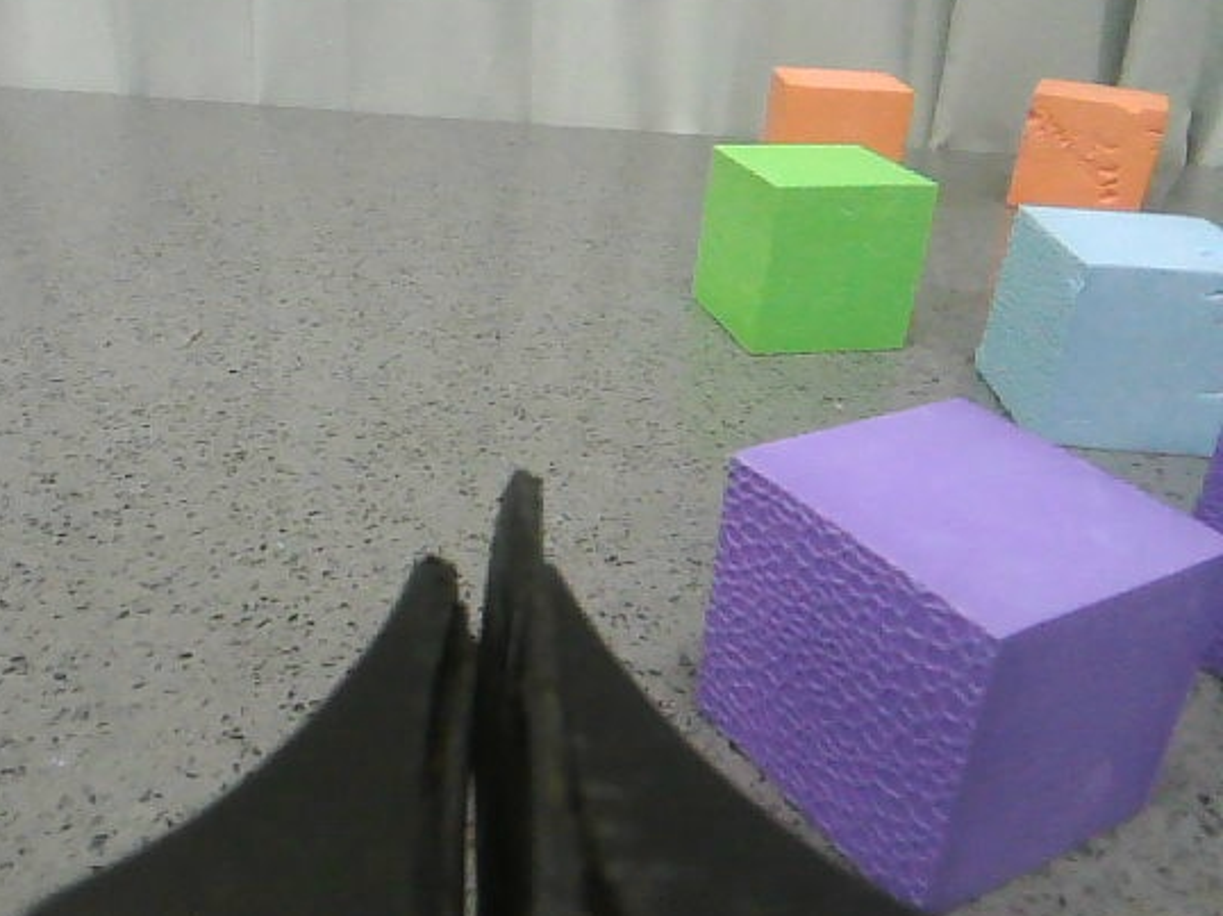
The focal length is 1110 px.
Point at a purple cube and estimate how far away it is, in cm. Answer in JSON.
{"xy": [958, 619], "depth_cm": 16.5}
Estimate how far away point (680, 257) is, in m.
0.497
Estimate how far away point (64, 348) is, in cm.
37.5
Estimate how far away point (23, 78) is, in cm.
75.0
